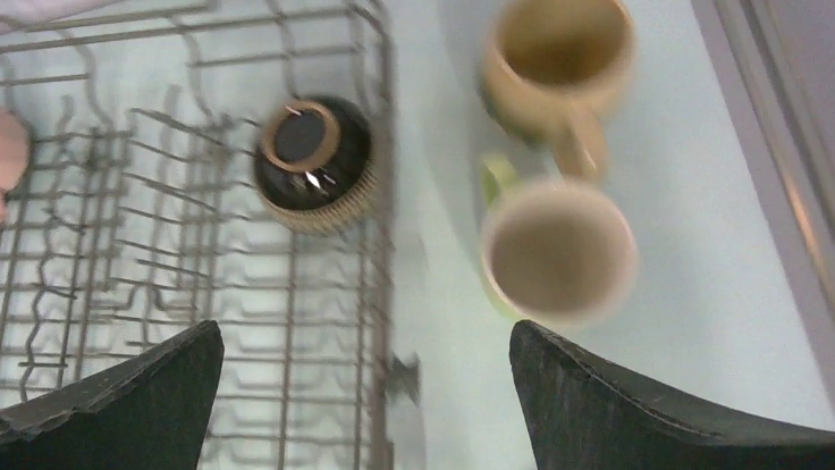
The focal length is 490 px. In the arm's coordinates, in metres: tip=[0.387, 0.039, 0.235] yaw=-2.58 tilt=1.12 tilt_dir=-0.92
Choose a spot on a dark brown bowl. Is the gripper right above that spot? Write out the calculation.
Dark brown bowl: at (314, 148)
Spot straight below the gripper: (425, 363)
Gap right in the image ~ -0.066 m
Gap up in the image ~ 0.145 m
Image right, in the arm's axes = (cos(yaw), sin(yaw)) = (cos(-2.58), sin(-2.58)) = (-0.846, -0.533)
Image up, in the arm's axes = (-sin(yaw), cos(yaw)) = (0.533, -0.846)
Move = gap right * image right + gap up * image up = -0.066 * (-0.846, -0.533) + 0.145 * (0.533, -0.846) = (0.133, -0.087) m
New position = tip + move = (0.387, 0.039) + (0.133, -0.087) = (0.520, -0.048) m
Distance to move = sqrt(0.133**2 + (-0.087)**2) = 0.159 m
Lined up (within 0.02 m)? 0.159 >= 0.02, so no
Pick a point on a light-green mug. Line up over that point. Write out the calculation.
Light-green mug: at (558, 250)
Spot straight below the gripper: (425, 363)
Gap right in the image ~ 0.090 m
Gap up in the image ~ 0.064 m
Image right, in the arm's axes = (cos(yaw), sin(yaw)) = (cos(-2.58), sin(-2.58)) = (-0.846, -0.533)
Image up, in the arm's axes = (-sin(yaw), cos(yaw)) = (0.533, -0.846)
Move = gap right * image right + gap up * image up = 0.090 * (-0.846, -0.533) + 0.064 * (0.533, -0.846) = (-0.042, -0.102) m
New position = tip + move = (0.387, 0.039) + (-0.042, -0.102) = (0.345, -0.063) m
Distance to move = sqrt((-0.042)**2 + (-0.102)**2) = 0.110 m
Lined up before moving (within 0.02 m)? 0.110 >= 0.02, so no
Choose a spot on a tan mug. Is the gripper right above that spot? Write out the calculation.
Tan mug: at (556, 51)
Spot straight below the gripper: (425, 363)
Gap right in the image ~ 0.103 m
Gap up in the image ~ 0.207 m
Image right, in the arm's axes = (cos(yaw), sin(yaw)) = (cos(-2.58), sin(-2.58)) = (-0.846, -0.533)
Image up, in the arm's axes = (-sin(yaw), cos(yaw)) = (0.533, -0.846)
Move = gap right * image right + gap up * image up = 0.103 * (-0.846, -0.533) + 0.207 * (0.533, -0.846) = (0.023, -0.230) m
New position = tip + move = (0.387, 0.039) + (0.023, -0.230) = (0.410, -0.191) m
Distance to move = sqrt(0.023**2 + (-0.230)**2) = 0.231 m
Lined up (within 0.02 m)? 0.231 >= 0.02, so no
